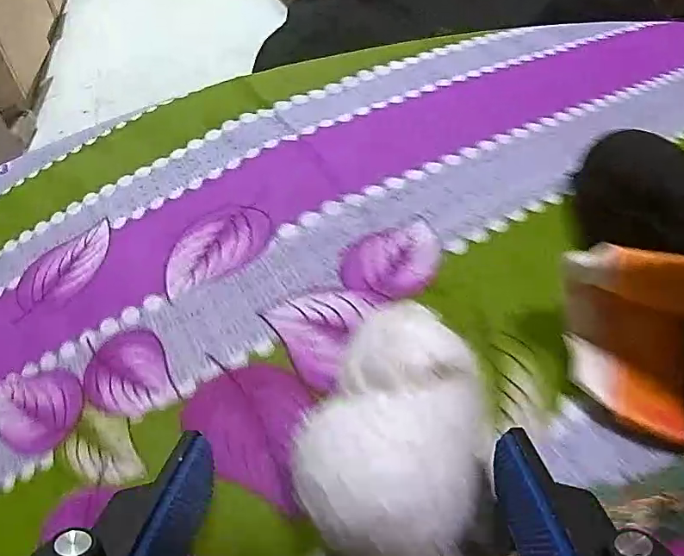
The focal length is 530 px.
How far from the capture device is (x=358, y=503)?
9.7 centimetres

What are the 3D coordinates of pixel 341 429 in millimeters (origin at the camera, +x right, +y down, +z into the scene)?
(0, 31, 106)

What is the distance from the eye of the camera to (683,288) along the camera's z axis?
109mm

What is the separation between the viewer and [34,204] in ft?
0.771

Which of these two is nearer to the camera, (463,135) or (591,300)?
(591,300)

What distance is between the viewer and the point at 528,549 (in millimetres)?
84

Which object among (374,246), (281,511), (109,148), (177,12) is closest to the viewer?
(281,511)

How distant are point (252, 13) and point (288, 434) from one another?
5.504ft

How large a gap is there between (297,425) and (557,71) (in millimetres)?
220

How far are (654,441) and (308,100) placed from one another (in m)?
0.210

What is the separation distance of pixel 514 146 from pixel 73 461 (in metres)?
0.208

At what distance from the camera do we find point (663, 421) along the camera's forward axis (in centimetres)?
12.5

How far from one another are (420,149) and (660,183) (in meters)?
0.101

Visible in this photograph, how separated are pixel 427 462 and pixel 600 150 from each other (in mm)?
130

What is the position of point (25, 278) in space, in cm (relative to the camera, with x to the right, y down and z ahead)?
(-13.9, -0.1, 20.3)

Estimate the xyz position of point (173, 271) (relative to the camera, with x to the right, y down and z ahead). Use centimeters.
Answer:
(-6.3, -0.3, 19.2)

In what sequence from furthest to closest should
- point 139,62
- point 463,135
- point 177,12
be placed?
point 177,12 > point 139,62 > point 463,135

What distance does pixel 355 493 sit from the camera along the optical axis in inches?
3.85

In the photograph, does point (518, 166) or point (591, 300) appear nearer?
point (591, 300)

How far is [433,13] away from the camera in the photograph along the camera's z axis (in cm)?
83.3

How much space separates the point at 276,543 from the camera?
0.128m

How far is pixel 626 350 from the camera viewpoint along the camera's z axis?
0.417ft

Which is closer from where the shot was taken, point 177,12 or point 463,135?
point 463,135
